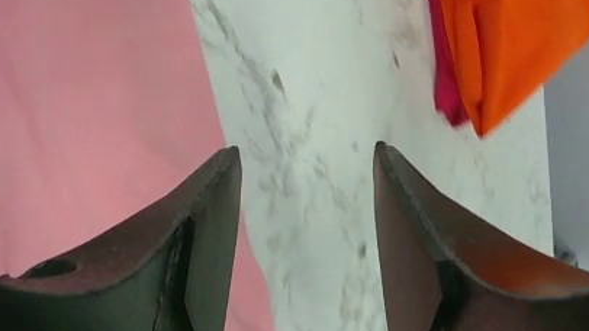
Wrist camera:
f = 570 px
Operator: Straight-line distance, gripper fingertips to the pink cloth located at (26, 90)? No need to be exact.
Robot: My estimate: 16 centimeters.
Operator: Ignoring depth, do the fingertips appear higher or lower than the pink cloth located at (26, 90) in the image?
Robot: The fingertips are lower in the image.
